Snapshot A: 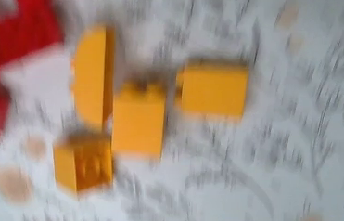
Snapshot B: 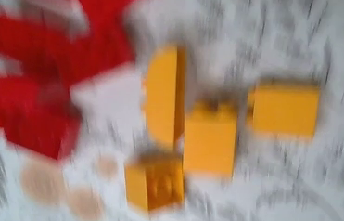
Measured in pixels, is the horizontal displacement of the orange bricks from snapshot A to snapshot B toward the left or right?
right
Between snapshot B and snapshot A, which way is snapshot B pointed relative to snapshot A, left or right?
left
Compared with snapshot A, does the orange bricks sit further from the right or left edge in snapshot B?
left
